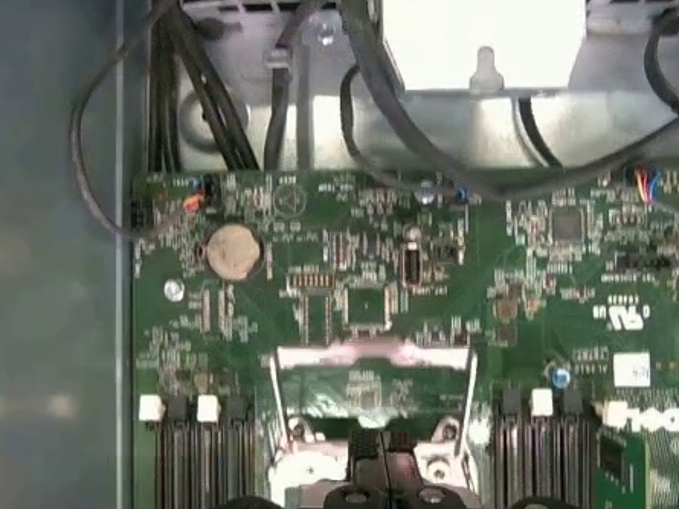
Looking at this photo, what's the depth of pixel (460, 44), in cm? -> Depth: 14 centimetres.
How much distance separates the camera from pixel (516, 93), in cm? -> It's roughly 15 centimetres from the lens.
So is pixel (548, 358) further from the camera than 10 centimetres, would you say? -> Yes
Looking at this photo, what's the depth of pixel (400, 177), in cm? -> Close to 22 centimetres.
